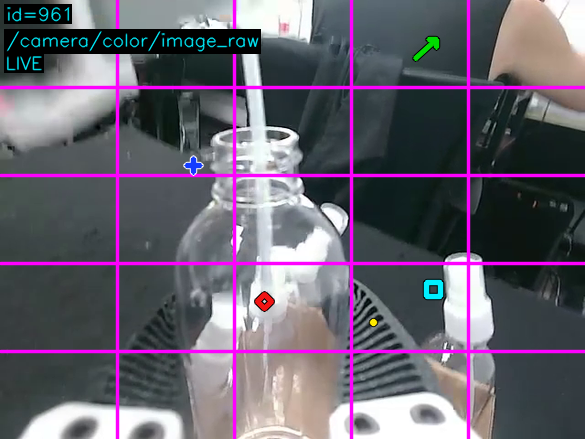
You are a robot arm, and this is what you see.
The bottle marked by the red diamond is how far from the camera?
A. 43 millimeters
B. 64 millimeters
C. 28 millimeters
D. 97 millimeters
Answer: D.
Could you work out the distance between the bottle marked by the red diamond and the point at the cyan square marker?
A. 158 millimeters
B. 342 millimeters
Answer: B.
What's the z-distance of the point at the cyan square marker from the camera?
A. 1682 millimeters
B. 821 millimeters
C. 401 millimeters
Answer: C.
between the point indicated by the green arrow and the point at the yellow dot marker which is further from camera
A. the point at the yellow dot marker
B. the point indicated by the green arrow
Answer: B.
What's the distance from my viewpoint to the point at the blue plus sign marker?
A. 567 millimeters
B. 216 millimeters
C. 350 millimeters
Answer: A.
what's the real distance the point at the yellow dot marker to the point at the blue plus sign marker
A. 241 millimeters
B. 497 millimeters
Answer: B.
